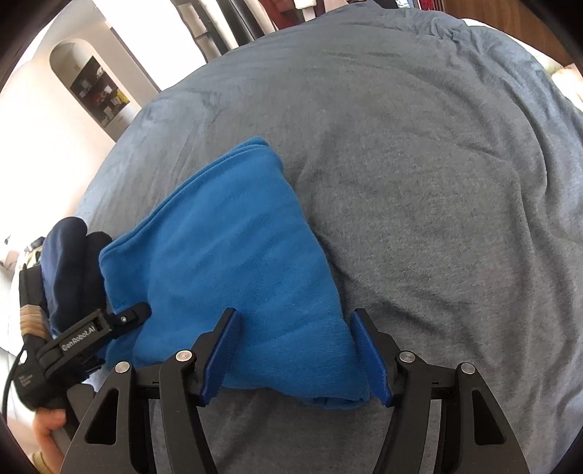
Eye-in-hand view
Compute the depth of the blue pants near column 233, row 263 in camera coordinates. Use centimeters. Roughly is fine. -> about 13cm
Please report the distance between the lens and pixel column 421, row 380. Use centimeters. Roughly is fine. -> about 6cm
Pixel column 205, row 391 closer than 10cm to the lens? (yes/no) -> yes
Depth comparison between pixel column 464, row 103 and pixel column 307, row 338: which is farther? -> pixel column 464, row 103
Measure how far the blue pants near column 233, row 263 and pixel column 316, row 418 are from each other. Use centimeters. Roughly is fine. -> about 10cm
